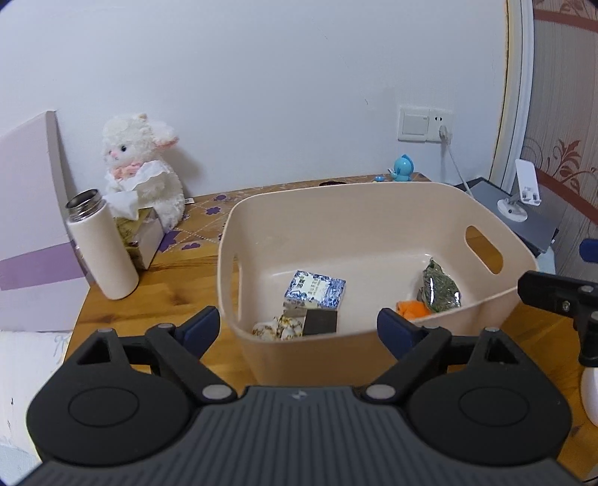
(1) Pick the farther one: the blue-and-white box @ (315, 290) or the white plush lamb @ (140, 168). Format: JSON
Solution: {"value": "white plush lamb"}
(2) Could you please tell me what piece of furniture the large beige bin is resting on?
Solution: A wooden table
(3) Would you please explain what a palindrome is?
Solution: A palindrome is a word or phrase that reads the same forwards and backwards.
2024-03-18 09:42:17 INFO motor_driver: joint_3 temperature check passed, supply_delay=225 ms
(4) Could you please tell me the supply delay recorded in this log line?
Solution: 225 ms
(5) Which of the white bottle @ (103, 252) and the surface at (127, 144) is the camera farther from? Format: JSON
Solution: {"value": "surface at (127, 144)"}
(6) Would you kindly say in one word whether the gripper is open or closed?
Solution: Open
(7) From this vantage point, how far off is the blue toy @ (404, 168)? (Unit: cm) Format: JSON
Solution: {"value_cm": 58.0}
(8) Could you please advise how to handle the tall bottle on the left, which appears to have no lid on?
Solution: Keep it upright to avoid spills
